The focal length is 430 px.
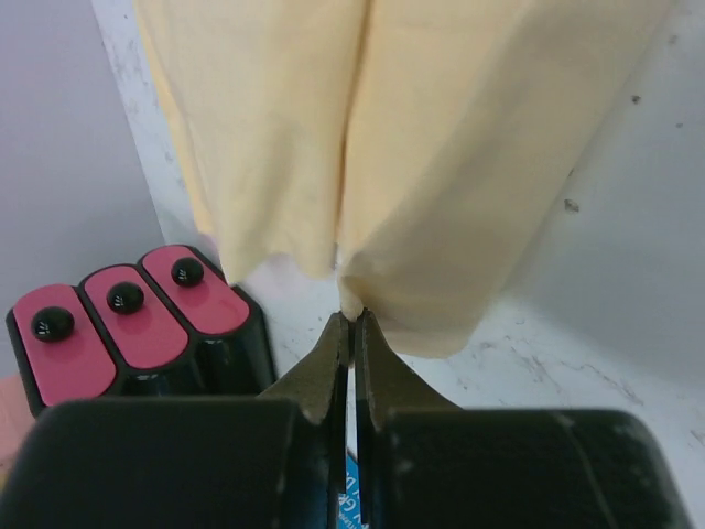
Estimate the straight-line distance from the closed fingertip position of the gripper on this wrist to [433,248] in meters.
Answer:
0.039

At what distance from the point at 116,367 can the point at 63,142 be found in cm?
29.2

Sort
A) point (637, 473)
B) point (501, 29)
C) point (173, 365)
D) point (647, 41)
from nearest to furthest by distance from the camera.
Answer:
1. point (637, 473)
2. point (647, 41)
3. point (501, 29)
4. point (173, 365)

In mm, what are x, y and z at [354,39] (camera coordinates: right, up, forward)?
(-2, 87, 164)

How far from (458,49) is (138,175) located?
1.685 ft

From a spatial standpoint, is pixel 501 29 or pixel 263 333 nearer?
pixel 501 29

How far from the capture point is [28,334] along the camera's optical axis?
36.9 centimetres

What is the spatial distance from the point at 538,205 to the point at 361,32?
0.092 metres

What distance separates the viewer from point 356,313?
13.9 centimetres

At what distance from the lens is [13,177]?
459mm

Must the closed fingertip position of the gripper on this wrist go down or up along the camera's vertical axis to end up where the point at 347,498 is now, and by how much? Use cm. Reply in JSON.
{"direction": "down", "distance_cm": 2.7}

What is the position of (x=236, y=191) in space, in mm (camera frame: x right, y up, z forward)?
(-63, 39, 222)

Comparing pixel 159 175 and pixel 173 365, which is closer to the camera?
pixel 173 365

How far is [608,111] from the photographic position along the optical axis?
0.395 feet

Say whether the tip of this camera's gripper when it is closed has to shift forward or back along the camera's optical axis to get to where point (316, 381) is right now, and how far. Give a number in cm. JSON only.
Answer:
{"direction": "back", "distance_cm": 6.3}

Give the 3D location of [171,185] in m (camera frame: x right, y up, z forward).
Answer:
(-0.207, 0.089, 0.475)

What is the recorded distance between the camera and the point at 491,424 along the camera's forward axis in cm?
3.3

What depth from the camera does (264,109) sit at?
193mm

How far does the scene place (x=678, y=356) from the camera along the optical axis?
0.432ft

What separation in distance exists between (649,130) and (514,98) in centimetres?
3.8

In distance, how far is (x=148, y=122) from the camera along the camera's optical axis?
45.4 cm

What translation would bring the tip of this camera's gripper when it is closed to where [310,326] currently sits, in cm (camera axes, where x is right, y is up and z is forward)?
(-3.6, -2.8, 18.4)

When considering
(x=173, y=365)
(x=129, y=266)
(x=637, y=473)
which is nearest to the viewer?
(x=637, y=473)

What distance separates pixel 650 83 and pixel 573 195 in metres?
0.037

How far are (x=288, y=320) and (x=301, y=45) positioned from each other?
234mm

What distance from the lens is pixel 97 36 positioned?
0.459 meters

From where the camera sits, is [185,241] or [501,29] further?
[185,241]
